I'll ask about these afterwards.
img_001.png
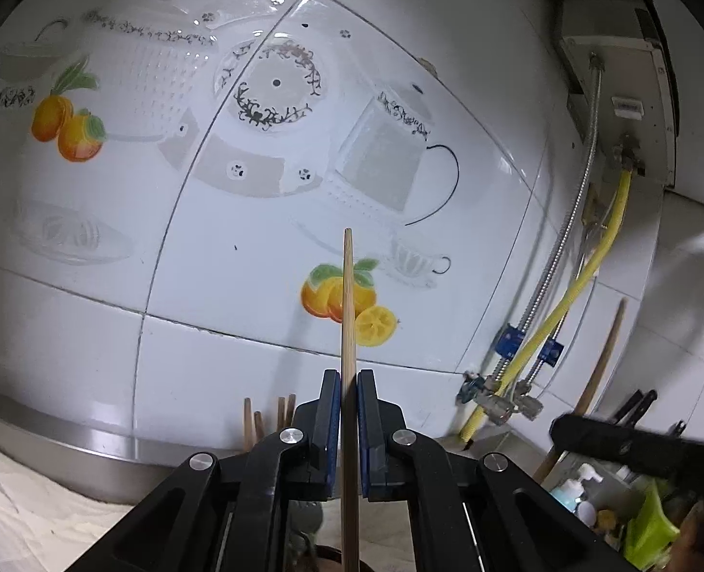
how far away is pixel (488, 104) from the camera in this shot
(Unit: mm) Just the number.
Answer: 235
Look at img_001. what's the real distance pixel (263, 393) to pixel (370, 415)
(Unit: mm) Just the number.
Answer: 154
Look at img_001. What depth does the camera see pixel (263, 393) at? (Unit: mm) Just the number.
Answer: 216
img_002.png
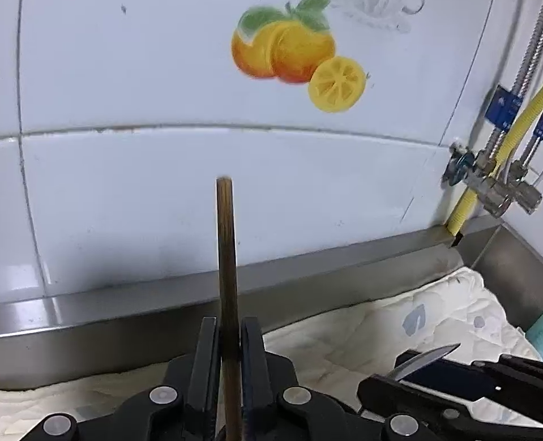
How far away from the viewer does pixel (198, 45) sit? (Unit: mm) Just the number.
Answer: 146
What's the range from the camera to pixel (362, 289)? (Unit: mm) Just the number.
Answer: 340
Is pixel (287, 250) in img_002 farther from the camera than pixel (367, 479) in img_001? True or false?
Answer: true
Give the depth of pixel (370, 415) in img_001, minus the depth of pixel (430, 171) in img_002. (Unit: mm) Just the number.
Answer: -236
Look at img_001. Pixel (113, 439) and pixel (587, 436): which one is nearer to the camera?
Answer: pixel (587, 436)
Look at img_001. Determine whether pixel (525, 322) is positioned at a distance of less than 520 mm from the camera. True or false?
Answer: true
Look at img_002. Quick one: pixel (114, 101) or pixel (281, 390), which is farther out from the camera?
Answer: pixel (114, 101)
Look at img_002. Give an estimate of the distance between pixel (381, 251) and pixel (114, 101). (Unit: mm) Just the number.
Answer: 275
